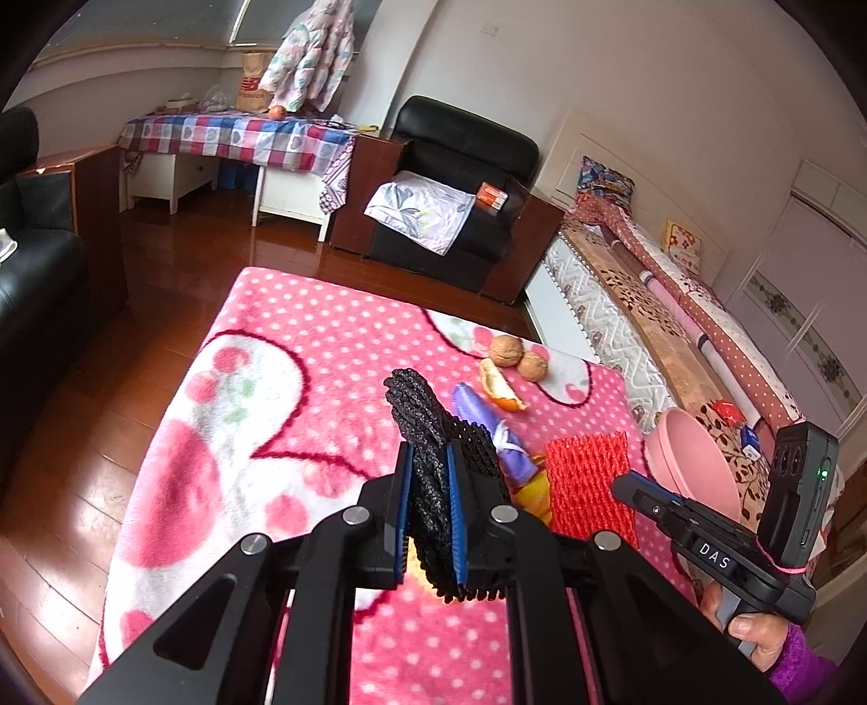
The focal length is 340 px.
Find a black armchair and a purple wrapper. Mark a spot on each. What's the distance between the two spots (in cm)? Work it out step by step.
Black armchair: at (455, 148), depth ≈ 147.7 cm
Purple wrapper: at (467, 405), depth ≈ 27.3 cm
Gap in the image plane ≈ 118.7 cm
Depth gap = 147.7 − 27.3 = 120.4 cm
Straight-line distance = √(gap in the image plane² + depth gap²) = √(118.7² + 120.4²) = 169.1 cm
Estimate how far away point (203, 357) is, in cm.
22.8
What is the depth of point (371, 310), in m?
0.345
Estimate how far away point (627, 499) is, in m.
0.185
